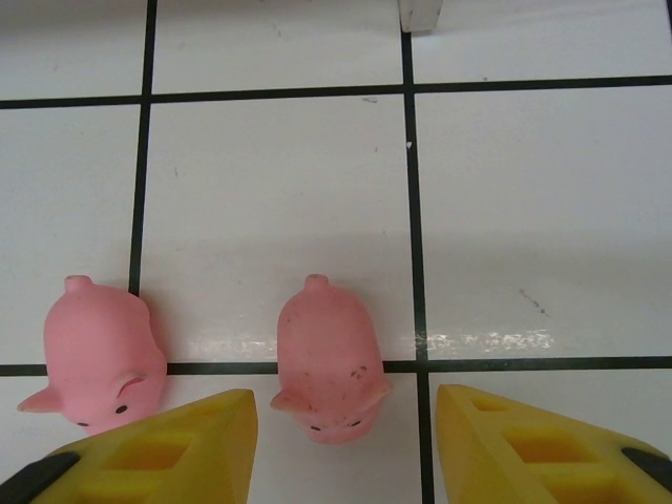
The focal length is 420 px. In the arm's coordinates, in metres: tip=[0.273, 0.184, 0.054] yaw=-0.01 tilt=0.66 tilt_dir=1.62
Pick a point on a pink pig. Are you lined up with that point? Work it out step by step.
Pink pig: at (327, 356)
Going straight down, the gripper lands at: (348, 397)
Gap right in the picture ≈ -0.006 m
Gap up in the picture ≈ 0.011 m
Picture right, in the arm's axes = (cos(yaw), sin(yaw)) = (cos(-0.01), sin(-0.01)) = (1.000, -0.010)
Picture up, in the arm's axes = (-sin(yaw), cos(yaw)) = (0.010, 1.000)
Move = gap right * picture right + gap up * picture up = -0.006 * (1.000, -0.010) + 0.011 * (0.010, 1.000) = (-0.006, 0.011) m
New position = tip + move = (0.273, 0.184) + (-0.006, 0.011) = (0.267, 0.195) m
Length of the move = sqrt((-0.006)^2 + 0.011^2) = 0.013 m
Lined up (within 0.02 m)? 0.013 < 0.02, so yes
